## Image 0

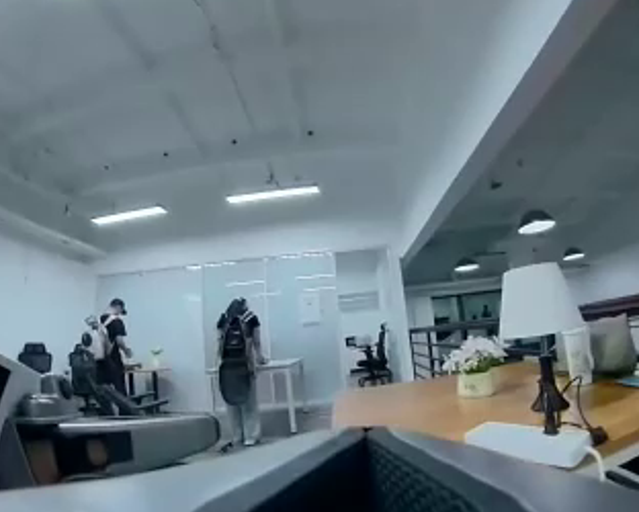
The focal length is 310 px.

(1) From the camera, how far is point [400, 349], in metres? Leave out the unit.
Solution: 4.53
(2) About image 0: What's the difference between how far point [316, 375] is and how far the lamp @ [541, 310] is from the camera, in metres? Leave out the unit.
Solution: 3.75
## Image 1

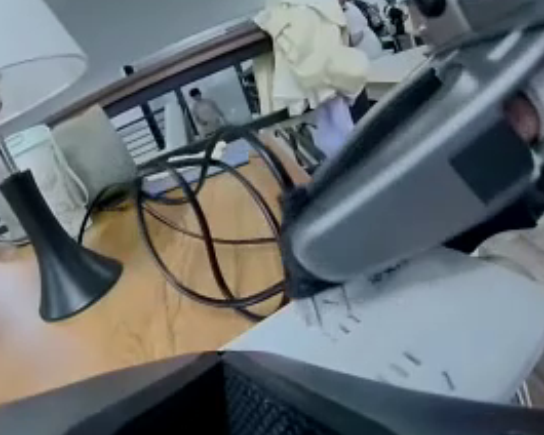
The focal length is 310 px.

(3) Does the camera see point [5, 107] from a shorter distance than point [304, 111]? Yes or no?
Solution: Yes
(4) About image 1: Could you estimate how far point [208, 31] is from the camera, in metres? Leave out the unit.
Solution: 4.54
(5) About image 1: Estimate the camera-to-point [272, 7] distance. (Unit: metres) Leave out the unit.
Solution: 0.62
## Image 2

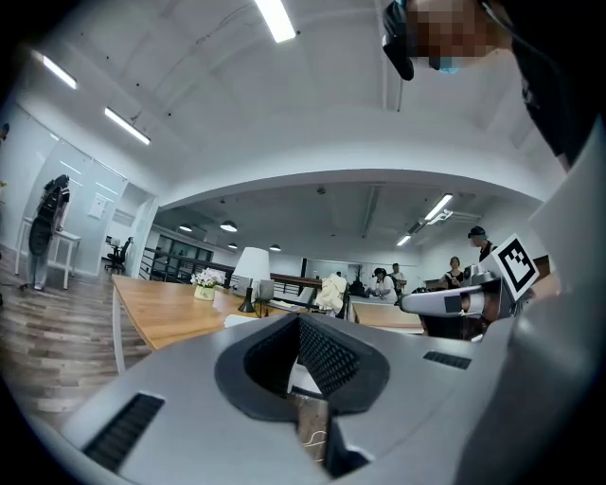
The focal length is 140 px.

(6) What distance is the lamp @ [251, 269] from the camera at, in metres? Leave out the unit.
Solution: 0.72
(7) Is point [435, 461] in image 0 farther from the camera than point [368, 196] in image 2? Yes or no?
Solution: No
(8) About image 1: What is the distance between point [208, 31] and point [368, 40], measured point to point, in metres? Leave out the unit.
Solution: 3.16
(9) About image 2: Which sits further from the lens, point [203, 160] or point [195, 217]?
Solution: point [195, 217]
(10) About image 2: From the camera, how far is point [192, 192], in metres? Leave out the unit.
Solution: 2.35
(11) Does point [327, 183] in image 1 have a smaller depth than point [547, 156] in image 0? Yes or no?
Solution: Yes
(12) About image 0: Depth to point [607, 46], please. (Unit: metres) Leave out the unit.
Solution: 1.74
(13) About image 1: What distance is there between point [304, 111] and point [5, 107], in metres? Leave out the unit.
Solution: 0.62
